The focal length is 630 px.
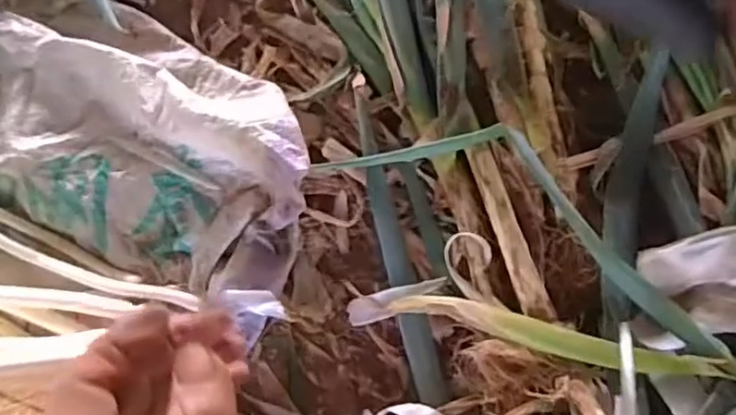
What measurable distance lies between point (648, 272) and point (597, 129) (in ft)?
0.563

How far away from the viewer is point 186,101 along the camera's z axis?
0.706 m

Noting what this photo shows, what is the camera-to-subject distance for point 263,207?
75.0cm

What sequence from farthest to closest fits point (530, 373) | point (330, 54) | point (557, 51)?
point (330, 54) > point (557, 51) > point (530, 373)

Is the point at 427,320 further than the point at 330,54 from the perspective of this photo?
No

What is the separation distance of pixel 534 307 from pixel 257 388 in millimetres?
332

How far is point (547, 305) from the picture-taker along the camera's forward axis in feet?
2.067

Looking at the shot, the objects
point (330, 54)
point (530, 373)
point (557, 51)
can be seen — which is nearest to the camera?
point (530, 373)

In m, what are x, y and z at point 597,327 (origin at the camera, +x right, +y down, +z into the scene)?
(0.236, 0.123, 0.633)

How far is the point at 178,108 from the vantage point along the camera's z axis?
2.309 ft

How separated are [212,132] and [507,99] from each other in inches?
12.83

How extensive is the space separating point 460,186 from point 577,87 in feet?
0.573

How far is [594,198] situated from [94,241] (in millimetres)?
580

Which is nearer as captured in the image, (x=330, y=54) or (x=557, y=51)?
(x=557, y=51)

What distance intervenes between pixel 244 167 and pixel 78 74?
254 mm

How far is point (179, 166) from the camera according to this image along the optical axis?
0.778 m

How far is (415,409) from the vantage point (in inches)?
25.95

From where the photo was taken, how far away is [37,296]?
2.534ft

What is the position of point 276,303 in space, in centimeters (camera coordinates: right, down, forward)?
(-10.4, 11.0, 71.6)

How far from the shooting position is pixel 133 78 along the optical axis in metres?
0.755

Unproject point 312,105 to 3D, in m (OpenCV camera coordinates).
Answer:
(-0.068, -0.124, 0.771)

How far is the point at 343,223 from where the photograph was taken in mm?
752

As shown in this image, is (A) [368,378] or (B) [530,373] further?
(A) [368,378]
